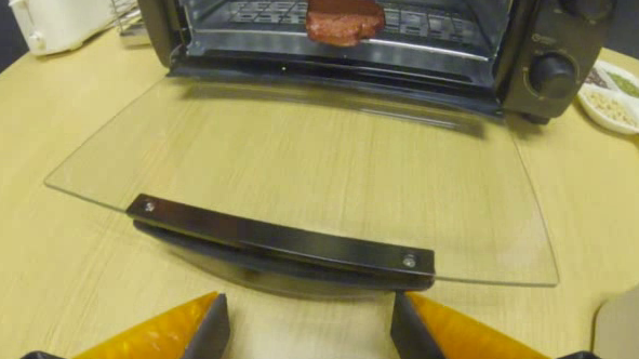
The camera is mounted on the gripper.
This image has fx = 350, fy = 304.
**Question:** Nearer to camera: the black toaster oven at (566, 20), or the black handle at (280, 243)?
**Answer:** black handle

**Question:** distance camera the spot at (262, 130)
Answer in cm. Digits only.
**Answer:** 25.1

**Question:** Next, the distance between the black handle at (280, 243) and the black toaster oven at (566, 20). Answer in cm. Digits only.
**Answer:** 22.9

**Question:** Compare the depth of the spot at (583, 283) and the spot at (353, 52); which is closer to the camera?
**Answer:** spot at (583, 283)

